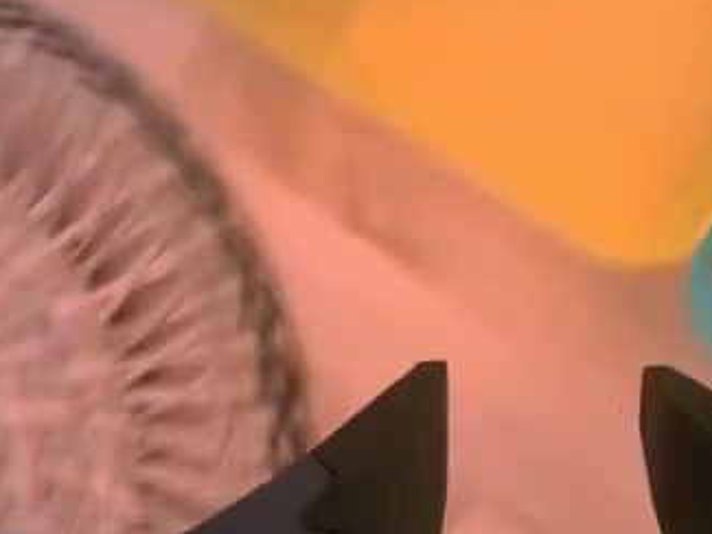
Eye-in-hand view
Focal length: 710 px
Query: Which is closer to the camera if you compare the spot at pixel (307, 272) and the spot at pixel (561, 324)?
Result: the spot at pixel (561, 324)
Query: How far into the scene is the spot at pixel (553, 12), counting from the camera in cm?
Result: around 21.3 centimeters
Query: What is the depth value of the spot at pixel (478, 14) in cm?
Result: around 22.2 centimeters
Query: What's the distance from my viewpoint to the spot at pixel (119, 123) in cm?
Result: around 26.9 centimeters
